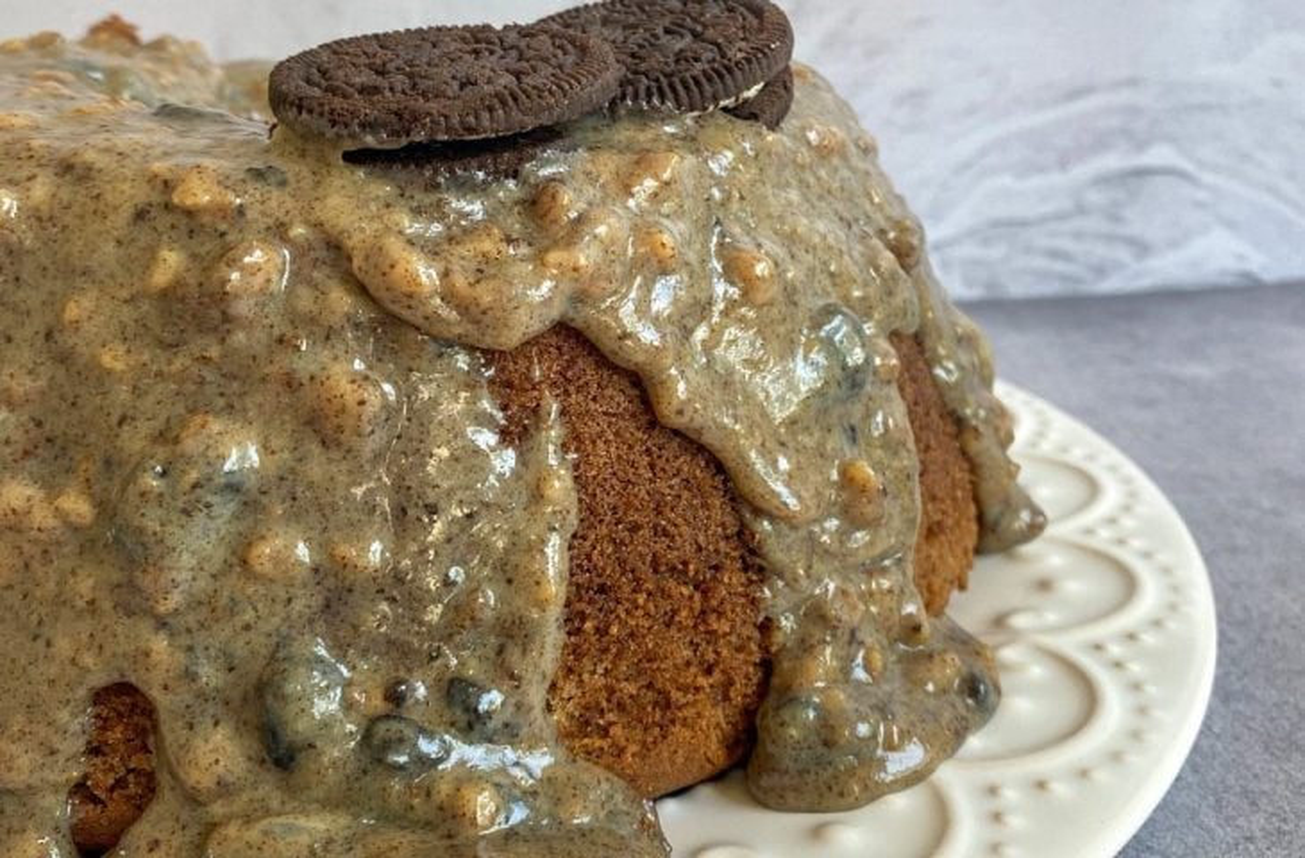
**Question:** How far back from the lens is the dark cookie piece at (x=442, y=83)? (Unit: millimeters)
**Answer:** 312 mm

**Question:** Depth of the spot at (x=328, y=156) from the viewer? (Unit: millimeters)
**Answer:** 312 mm

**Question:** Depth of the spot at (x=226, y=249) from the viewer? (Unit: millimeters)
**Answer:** 305 mm

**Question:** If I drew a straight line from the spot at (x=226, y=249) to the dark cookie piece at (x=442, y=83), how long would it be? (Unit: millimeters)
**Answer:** 35 mm

